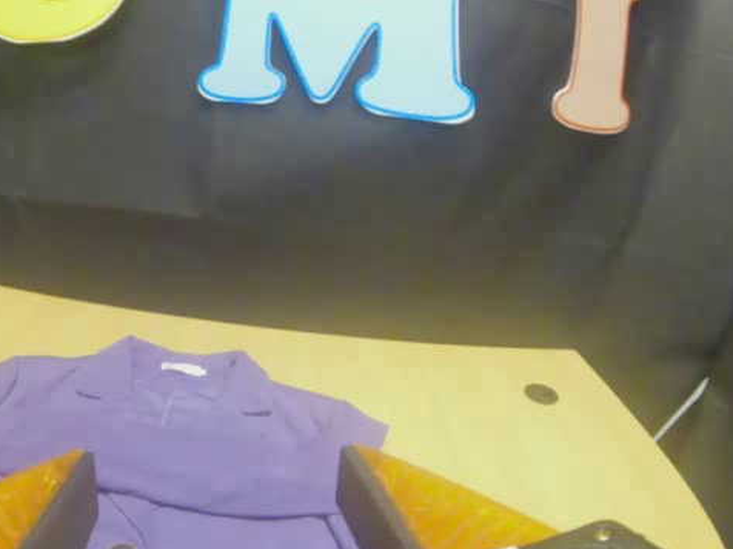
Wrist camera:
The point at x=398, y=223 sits 65.4 cm from the camera.
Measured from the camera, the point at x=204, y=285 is 66.7 cm away.
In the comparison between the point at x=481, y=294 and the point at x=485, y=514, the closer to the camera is the point at x=485, y=514.
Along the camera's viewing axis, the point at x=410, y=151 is 61.1 cm out.
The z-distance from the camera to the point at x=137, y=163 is 58.2 cm.
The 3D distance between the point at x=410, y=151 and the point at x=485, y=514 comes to 55.6 cm.
